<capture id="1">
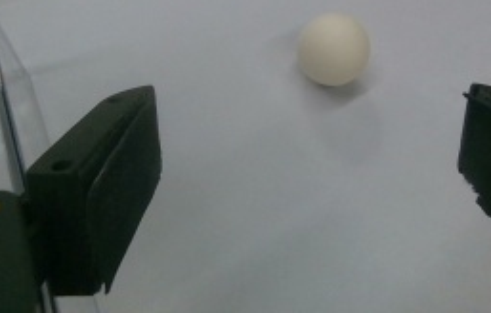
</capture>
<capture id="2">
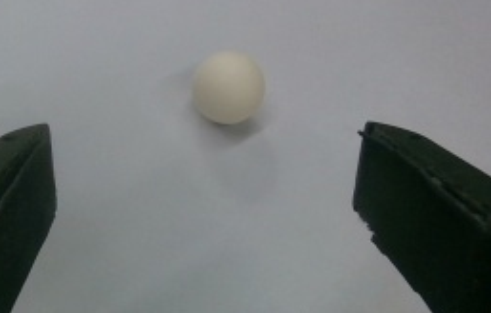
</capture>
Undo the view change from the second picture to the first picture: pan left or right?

Right.

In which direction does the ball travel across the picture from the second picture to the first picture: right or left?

Right.

